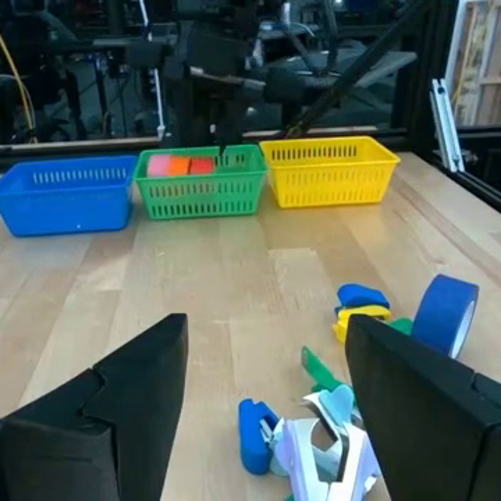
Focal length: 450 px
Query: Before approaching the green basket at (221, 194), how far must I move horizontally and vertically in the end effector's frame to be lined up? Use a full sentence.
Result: The alignment correction needed for the green basket at (221, 194) in the end effector's frame is 14 mm to the left and 53 mm down.
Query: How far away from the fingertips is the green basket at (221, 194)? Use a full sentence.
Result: The separation between the fingertips and the green basket at (221, 194) measures 408 mm.
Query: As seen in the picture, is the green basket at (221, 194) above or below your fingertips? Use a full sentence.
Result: In the picture, the green basket at (221, 194) is above the fingertips.
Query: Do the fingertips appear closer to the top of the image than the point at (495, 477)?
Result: Yep.
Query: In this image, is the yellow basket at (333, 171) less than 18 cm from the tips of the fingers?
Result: nope
